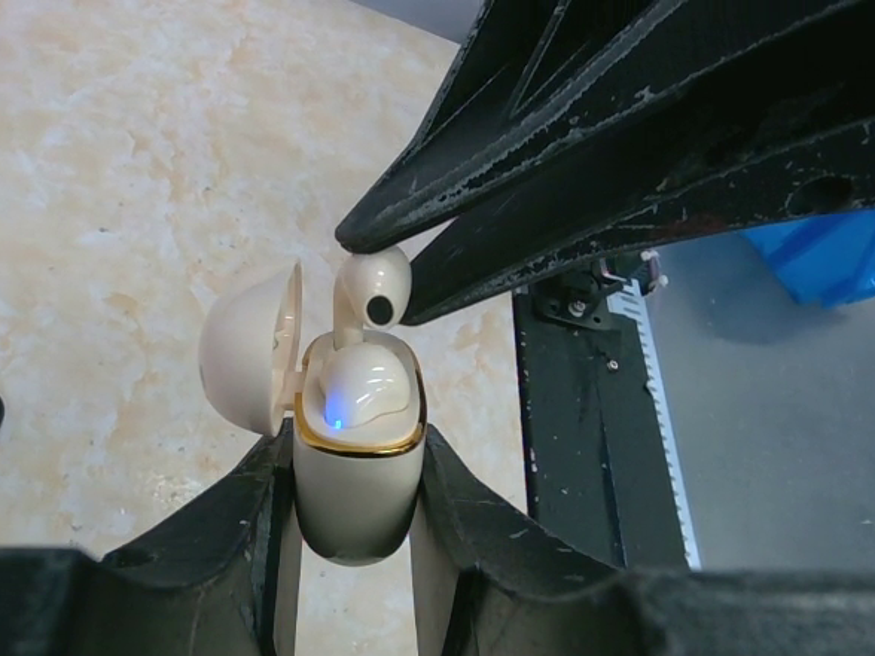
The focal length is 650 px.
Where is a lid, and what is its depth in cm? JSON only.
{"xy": [249, 341], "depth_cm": 10.4}
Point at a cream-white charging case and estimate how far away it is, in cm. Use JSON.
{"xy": [359, 464], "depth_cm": 9.9}
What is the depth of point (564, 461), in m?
0.45
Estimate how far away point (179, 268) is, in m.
0.42
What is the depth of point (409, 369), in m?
0.11
